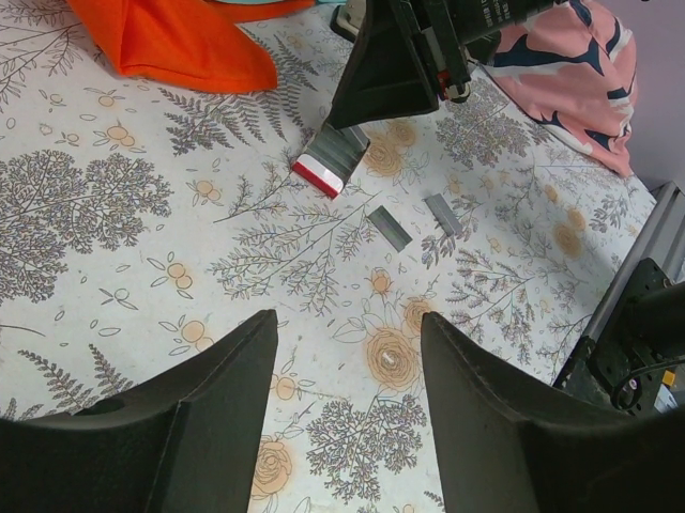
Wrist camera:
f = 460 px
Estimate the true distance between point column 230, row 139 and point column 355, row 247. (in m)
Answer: 0.115
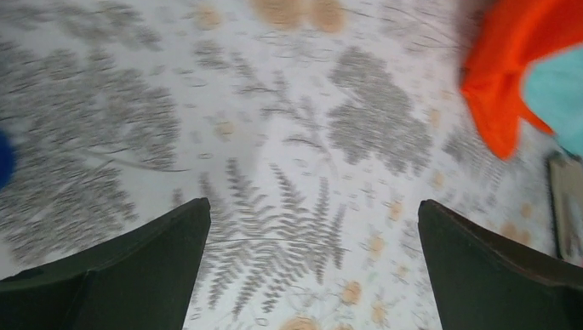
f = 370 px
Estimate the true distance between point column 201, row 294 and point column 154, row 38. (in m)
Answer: 0.149
